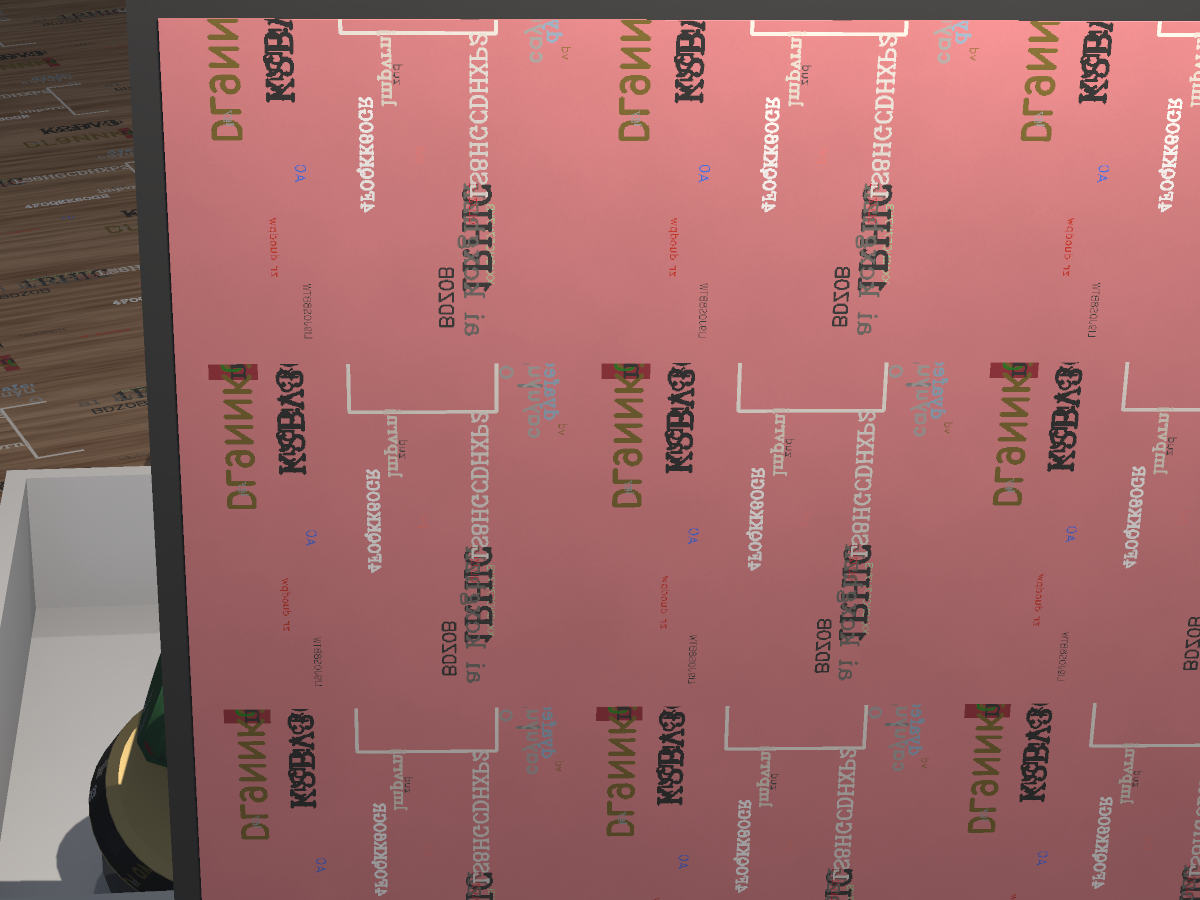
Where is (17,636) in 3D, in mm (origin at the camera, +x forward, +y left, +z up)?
(1352, 273, -87)

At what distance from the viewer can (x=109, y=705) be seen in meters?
1.360

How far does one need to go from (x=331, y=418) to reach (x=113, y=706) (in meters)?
0.524

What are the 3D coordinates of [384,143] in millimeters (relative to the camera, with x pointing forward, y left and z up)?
(839, 63, 89)

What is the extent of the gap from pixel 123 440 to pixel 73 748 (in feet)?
1.170

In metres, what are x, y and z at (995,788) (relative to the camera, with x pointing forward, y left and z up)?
(0.936, -0.128, -0.110)

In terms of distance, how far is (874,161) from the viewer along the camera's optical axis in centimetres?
84.8

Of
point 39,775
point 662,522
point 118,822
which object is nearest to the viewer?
point 662,522

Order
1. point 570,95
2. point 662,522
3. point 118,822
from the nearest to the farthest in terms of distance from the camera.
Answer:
point 570,95, point 662,522, point 118,822

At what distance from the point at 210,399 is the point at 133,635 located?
576 millimetres

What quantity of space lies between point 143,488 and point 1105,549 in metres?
0.652

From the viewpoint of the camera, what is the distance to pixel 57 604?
57.08 inches

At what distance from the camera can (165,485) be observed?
0.881 meters

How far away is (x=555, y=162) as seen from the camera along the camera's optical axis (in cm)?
84.4

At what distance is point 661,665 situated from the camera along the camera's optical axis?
91.3 centimetres

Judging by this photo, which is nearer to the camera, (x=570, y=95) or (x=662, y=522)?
(x=570, y=95)

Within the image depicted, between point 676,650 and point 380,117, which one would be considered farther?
point 676,650

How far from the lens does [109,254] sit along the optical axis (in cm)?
192.7

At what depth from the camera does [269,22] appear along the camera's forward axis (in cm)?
82.3

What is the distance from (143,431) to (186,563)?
0.782 meters

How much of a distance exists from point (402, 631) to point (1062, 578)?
0.682 feet

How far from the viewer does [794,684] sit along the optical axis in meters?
0.918
